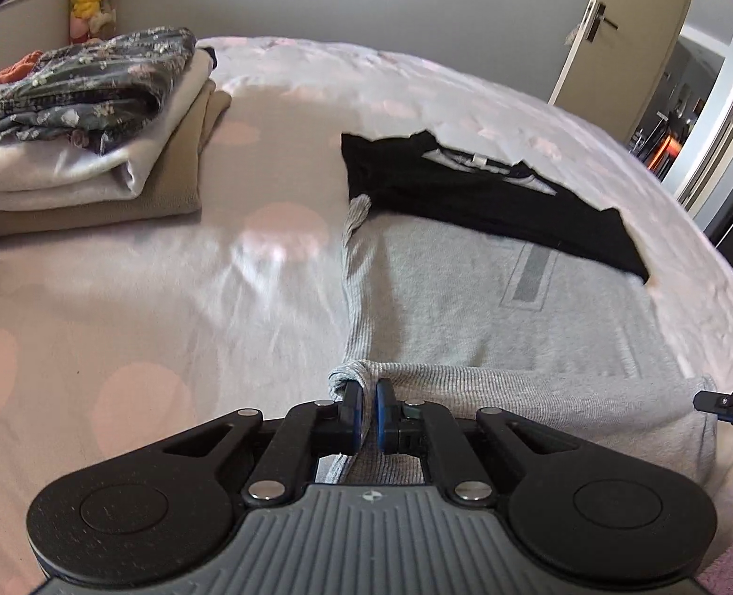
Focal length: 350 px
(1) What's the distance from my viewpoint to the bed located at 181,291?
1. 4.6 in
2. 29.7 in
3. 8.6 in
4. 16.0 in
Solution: 3
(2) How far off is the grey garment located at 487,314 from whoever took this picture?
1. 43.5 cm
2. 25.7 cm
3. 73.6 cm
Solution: 2
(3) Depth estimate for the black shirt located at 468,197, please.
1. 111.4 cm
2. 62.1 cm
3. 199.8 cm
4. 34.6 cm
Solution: 4
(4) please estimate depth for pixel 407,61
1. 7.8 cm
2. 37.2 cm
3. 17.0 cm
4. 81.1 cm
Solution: 4
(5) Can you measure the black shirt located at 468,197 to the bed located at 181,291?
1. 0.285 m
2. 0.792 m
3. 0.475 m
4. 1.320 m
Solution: 1
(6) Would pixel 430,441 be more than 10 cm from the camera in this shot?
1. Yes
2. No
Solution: 2
